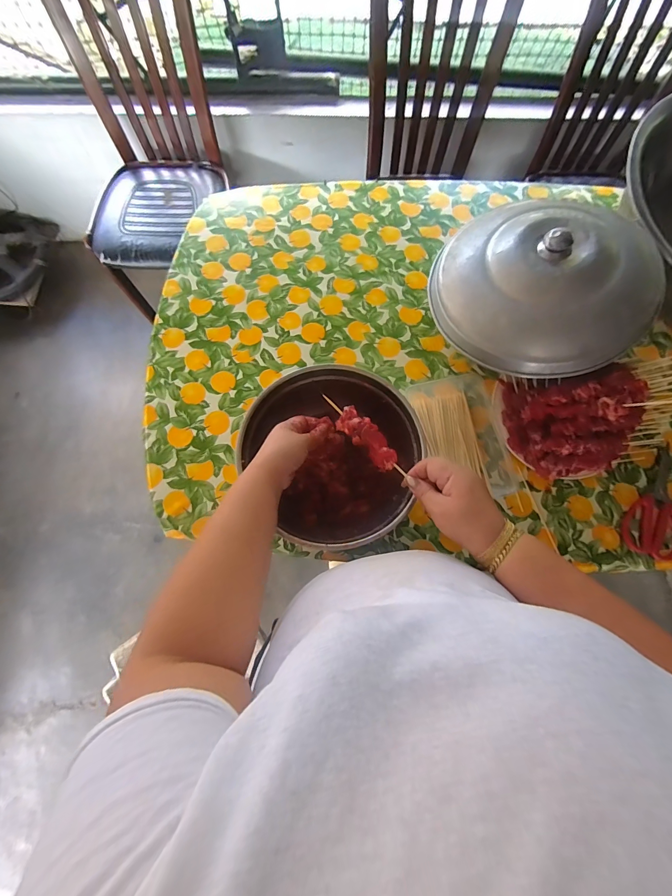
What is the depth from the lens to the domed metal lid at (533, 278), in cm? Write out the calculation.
Edge pixels: (428, 284), (666, 284)
Actual size parallel to the image plane: about 40.1 cm
Size in the image = 666 - 428 = 238 px
Focal length: about 350 px
Distance from the camera = focal length * actual size / size in the image = 350 * 40.1 / 238 = 59.0 cm
